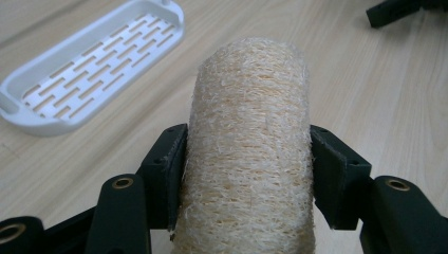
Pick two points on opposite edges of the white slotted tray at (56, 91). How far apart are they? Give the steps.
True size ≈ 15.6 cm
Opposite edges: (10, 121), (182, 15)
Size in the image = sqrt((182 - 10)^2 + (121 - 15)^2) = 202 px
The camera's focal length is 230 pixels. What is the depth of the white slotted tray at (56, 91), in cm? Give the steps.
Distance = focal length * true size / size in the image = 230 * 15.6 / 202 = 17.8 cm
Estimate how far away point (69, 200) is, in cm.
14.2
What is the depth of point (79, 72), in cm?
19.2
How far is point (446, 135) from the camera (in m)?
0.180
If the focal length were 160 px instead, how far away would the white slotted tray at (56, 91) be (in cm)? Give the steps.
Distance = focal length * true size / size in the image = 160 * 15.6 / 202 = 12.4 cm
